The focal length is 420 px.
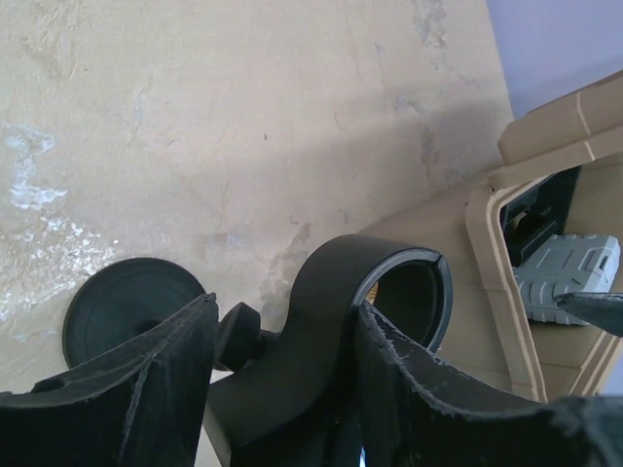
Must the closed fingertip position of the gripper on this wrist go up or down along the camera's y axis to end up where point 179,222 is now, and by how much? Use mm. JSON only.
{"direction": "up", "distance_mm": 35}

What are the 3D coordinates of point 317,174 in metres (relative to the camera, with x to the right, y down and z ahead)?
(0.007, -0.063, 0.450)

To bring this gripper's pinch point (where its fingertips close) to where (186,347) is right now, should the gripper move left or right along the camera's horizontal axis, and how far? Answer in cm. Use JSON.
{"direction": "left", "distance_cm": 2.4}

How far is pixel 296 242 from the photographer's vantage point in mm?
422

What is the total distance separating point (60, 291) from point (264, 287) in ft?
0.551

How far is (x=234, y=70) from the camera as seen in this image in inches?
15.70

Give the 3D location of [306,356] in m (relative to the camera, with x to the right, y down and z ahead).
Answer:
(-0.002, 0.041, 0.140)

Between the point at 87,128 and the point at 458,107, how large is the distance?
1.737 feet

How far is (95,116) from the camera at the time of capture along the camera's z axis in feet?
1.035

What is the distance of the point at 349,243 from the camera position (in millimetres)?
156

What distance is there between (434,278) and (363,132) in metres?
0.380

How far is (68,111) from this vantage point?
30.4 cm

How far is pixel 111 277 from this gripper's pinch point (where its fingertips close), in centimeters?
20.5

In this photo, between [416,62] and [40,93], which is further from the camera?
[416,62]

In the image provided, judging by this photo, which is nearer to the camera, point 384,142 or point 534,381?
point 534,381

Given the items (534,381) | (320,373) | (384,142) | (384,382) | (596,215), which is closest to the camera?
(384,382)

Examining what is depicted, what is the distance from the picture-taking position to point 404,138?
1.808ft

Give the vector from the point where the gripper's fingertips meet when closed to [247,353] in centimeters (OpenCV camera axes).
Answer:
(-1.6, 2.3, 1.9)

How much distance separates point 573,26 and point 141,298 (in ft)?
2.539

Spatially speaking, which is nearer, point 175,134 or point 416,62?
point 175,134

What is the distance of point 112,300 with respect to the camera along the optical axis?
29.9cm

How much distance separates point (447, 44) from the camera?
0.647 m

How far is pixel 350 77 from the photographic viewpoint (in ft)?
1.642

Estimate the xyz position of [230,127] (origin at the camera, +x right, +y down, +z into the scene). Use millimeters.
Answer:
(-76, -98, 388)

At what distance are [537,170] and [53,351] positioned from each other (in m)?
0.352

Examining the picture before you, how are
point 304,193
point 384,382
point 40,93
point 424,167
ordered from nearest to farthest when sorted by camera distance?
point 384,382 < point 40,93 < point 304,193 < point 424,167

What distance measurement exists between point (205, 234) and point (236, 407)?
0.242 metres
